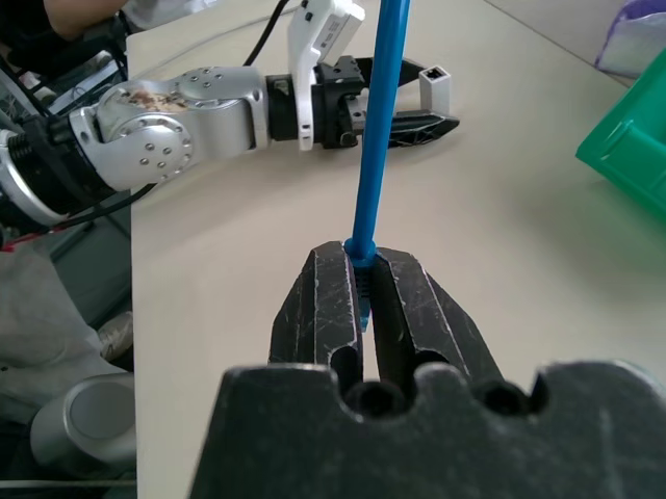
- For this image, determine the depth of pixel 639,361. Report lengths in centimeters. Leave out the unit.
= 19.7
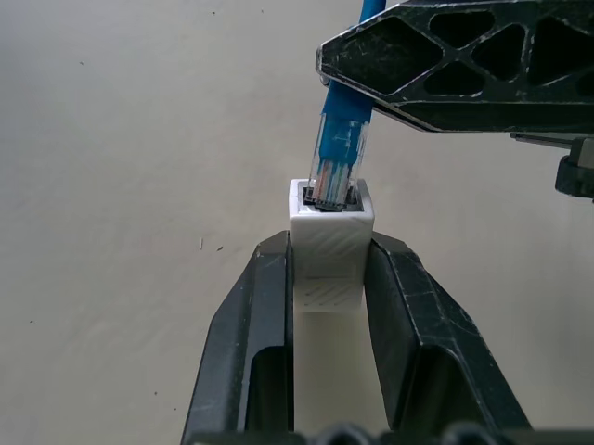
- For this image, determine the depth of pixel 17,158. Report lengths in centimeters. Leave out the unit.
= 9.9
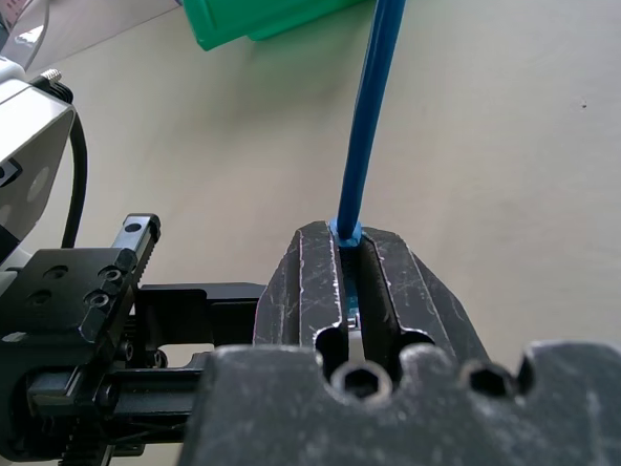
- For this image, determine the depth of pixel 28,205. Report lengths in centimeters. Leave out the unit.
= 11.0
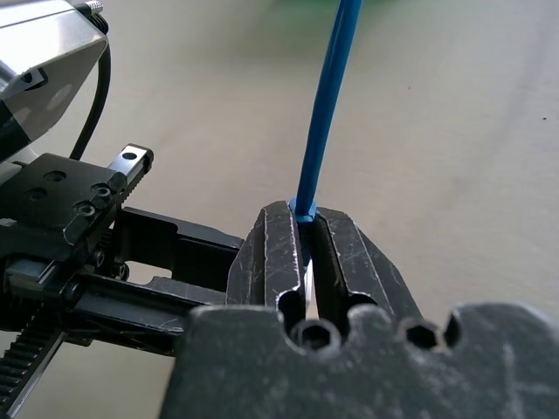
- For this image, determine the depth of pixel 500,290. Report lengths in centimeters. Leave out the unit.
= 13.0
